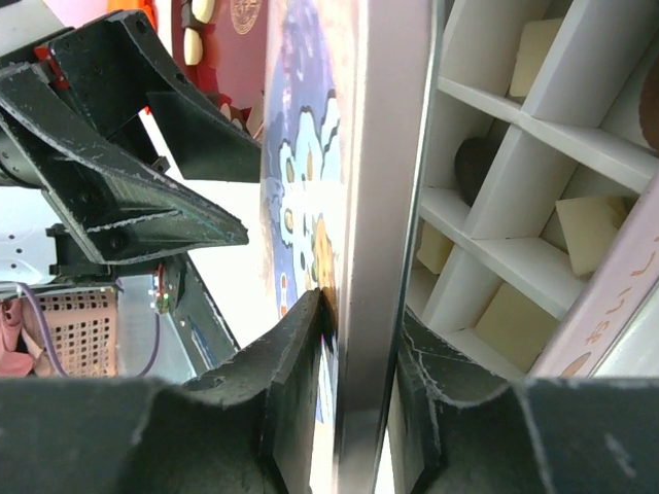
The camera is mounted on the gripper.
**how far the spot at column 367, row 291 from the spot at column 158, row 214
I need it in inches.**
~6.7 in.

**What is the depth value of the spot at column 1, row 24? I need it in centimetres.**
~21.6 cm.

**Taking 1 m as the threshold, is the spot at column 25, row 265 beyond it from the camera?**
No.

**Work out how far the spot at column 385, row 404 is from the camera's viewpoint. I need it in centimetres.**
~10.1 cm.

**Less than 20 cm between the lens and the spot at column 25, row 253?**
No.

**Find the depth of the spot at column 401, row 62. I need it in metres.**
~0.067 m.

